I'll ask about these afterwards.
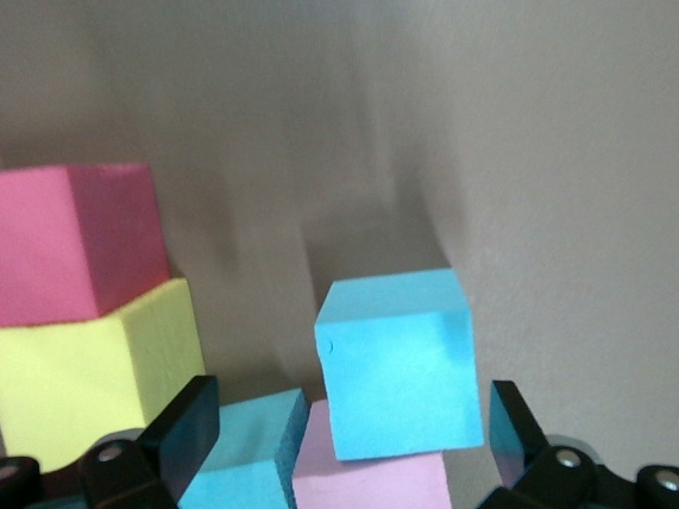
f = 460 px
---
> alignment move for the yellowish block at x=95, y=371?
Needs 4.1 in to the left and 0.2 in up to point at the yellowish block at x=95, y=371.
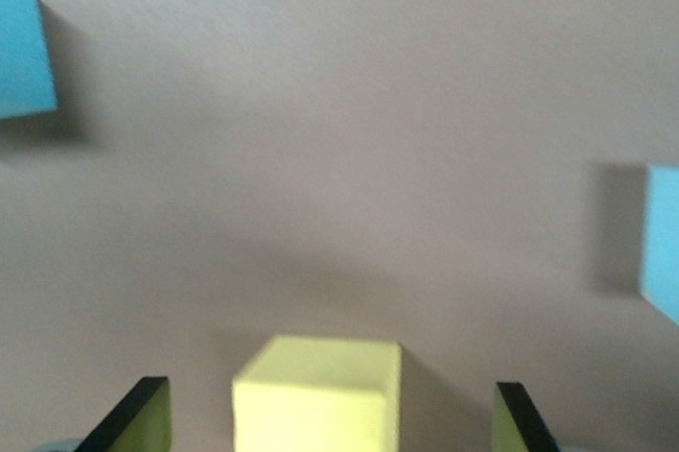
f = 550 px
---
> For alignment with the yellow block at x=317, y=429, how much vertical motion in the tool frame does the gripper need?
Should be 1.4 in down.
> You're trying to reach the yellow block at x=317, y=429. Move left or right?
Pretty sure it's left.
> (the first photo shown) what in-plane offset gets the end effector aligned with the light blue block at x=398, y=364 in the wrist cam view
Needs 0.6 in to the right and 0.5 in up to point at the light blue block at x=398, y=364.
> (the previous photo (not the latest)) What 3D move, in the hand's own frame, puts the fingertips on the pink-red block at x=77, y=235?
Travel 4.2 in to the left, 2.3 in up and 0.6 in forward.
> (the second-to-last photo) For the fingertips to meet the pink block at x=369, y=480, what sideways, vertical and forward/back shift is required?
0.2 in to the right, 1.3 in down and 0.2 in forward from the fingertips.
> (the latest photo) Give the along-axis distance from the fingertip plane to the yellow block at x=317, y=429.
About 2.1 in along the axis.
